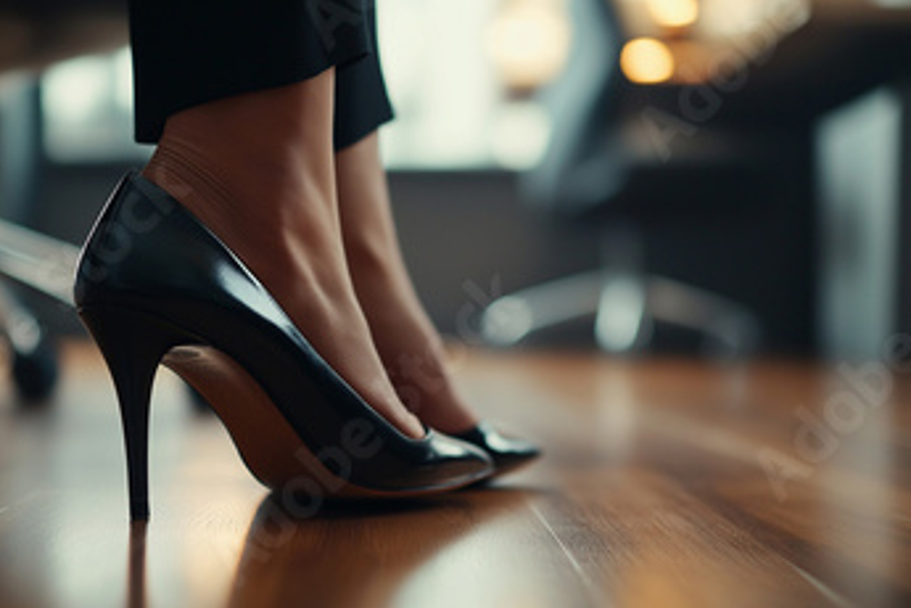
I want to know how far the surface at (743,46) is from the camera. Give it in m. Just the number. 2.004
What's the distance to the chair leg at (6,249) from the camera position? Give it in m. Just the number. 1.628
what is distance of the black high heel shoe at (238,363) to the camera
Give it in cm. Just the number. 79.4
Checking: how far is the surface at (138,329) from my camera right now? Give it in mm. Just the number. 791
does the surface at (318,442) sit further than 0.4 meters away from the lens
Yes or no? Yes.
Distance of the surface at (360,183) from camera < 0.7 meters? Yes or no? No.
